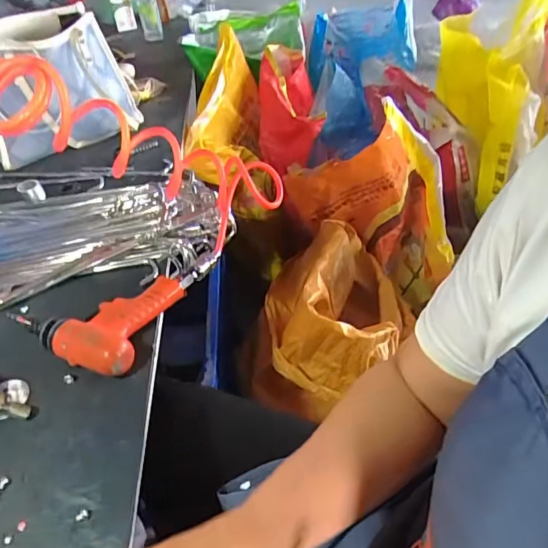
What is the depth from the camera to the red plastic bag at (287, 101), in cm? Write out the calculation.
Edge pixels: (283, 46), (283, 175)
Actual span across the view ≈ 29.3 cm
Apparent span = 175 − 46 = 129 px
Focal length ≈ 470 px
Distance = focal length × actual span / apparent span = 470 × 29.3 / 129 = 106.8 cm
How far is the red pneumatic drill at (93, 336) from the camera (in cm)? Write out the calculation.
Edge pixels: (17, 322), (179, 282)
Actual span across the view ≈ 19.1 cm
Apparent span = √((179 − 17)² + (322 − 282)²) = 167 px
Distance = focal length × actual span / apparent span = 470 × 19.1 / 167 = 53.8 cm
